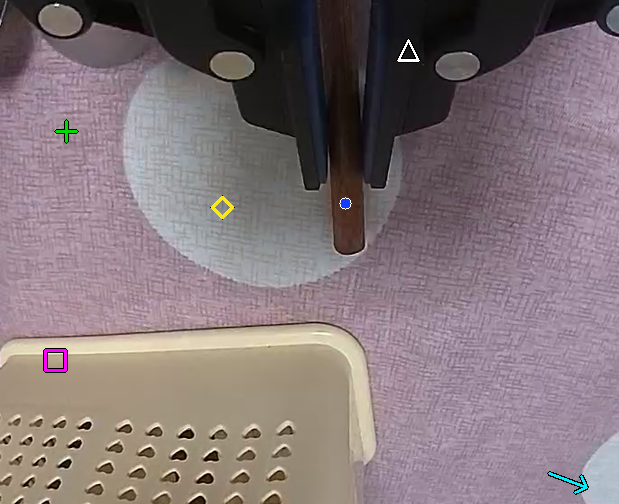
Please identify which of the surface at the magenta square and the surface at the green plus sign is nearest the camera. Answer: the surface at the green plus sign
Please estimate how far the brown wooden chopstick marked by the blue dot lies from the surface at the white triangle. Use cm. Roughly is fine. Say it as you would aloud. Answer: five centimetres
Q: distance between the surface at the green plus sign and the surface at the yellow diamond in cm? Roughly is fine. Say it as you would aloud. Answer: five centimetres
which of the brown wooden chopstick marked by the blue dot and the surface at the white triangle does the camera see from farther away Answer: the brown wooden chopstick marked by the blue dot
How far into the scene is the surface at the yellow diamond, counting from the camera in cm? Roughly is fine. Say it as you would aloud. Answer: fourteen centimetres
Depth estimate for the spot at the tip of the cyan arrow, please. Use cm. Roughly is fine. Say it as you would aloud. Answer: eighteen centimetres
